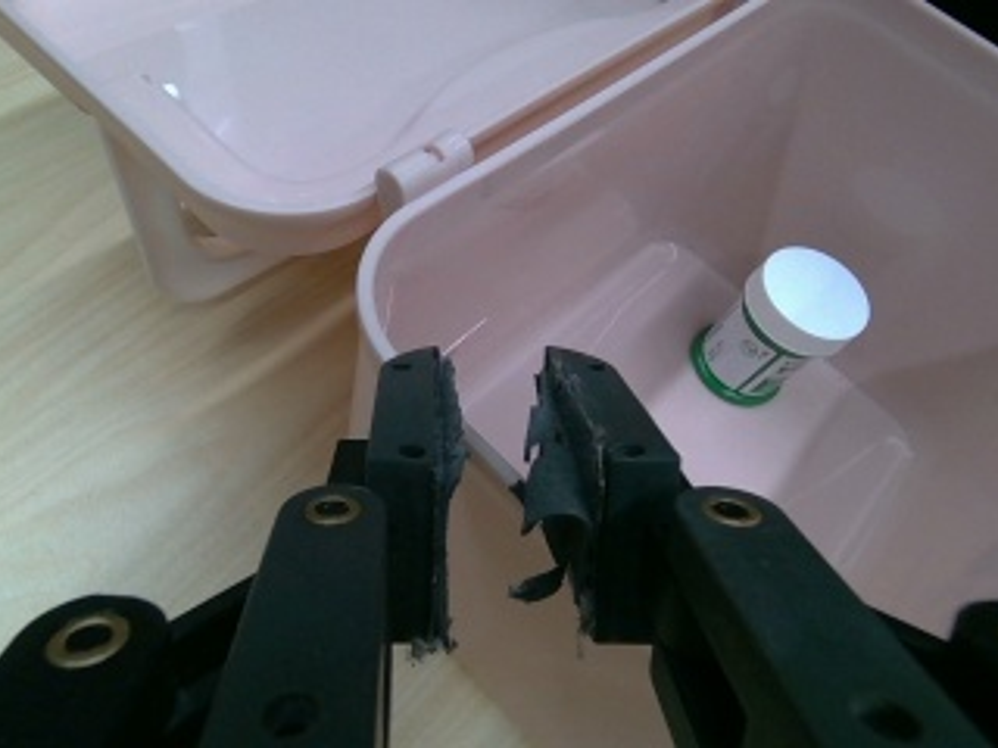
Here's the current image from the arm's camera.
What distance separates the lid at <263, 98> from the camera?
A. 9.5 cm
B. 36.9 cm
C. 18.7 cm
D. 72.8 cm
C
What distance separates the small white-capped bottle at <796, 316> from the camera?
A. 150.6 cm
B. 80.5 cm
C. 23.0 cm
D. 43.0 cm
C
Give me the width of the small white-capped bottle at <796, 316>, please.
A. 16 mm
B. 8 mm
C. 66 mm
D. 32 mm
D
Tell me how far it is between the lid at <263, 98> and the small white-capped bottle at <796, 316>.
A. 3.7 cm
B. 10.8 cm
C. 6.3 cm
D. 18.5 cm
D
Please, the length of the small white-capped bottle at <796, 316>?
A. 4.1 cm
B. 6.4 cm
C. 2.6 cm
B
